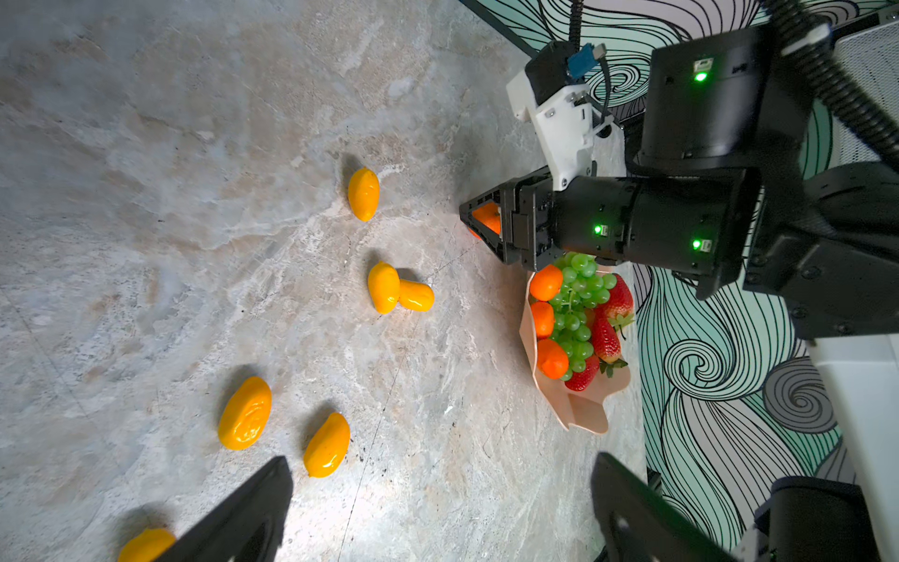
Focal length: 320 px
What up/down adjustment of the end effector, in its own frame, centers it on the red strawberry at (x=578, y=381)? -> 18.5 cm down.
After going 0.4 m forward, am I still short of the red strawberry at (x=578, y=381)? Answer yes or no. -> No.
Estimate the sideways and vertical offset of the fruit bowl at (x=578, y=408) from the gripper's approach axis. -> 16.8 cm right / 21.1 cm down.
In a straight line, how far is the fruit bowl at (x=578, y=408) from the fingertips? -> 34.8 cm.
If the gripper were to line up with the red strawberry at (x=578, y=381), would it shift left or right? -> Right.
